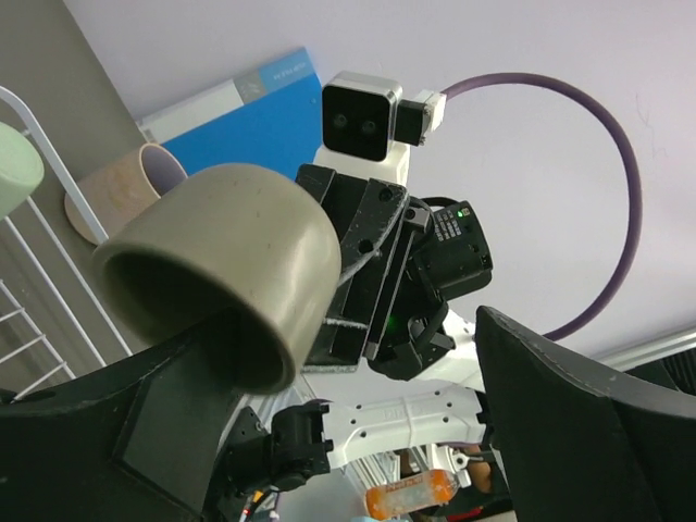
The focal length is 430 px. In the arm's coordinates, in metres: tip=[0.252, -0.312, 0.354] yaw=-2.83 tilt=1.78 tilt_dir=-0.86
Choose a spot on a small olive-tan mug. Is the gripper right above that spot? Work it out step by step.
Small olive-tan mug: pixel (237, 241)
Where the gripper would land: left of the picture
Error right in the picture ≈ -0.049 m (as if seen from straight overhead; perspective puts the point's pixel right of the landing spot)
Error up in the picture ≈ -0.031 m
Picture right, in the arm's axes = (cos(yaw), sin(yaw)) = (cos(-2.83), sin(-2.83)) = (-0.952, -0.307)
Picture up, in the arm's axes = (-sin(yaw), cos(yaw)) = (0.307, -0.952)
Move = error right · picture right + error up · picture up = -0.049 · (-0.952, -0.307) + (-0.031) · (0.307, -0.952) = (0.037, 0.045) m
New position = tip + move = (0.252, -0.312) + (0.037, 0.045) = (0.289, -0.267) m
Length of the move = √(0.037² + 0.045²) = 0.058 m
Lined up (within 0.02 m)? 0.058 ≥ 0.02, so no
